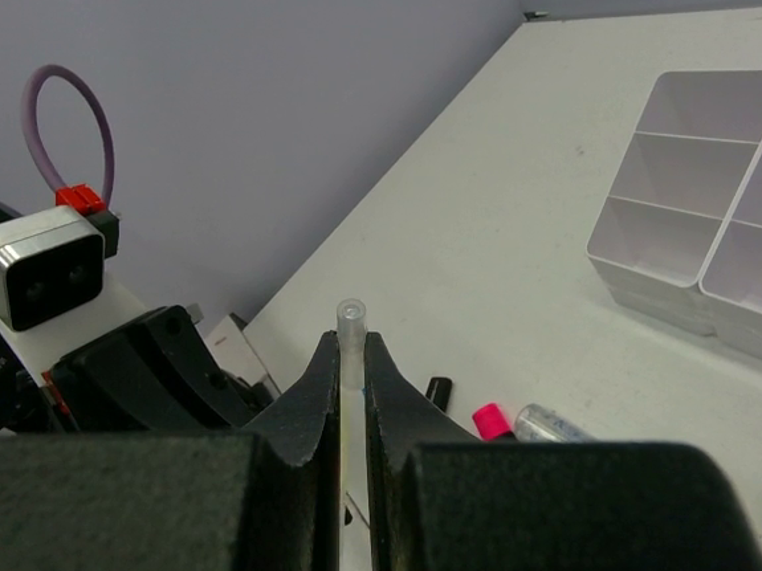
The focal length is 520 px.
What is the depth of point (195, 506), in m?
0.032
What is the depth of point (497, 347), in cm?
51.5
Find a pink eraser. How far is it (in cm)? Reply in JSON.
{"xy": [489, 420], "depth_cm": 45.1}
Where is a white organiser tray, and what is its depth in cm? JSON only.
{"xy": [681, 244], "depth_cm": 40.6}
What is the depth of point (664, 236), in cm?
41.3
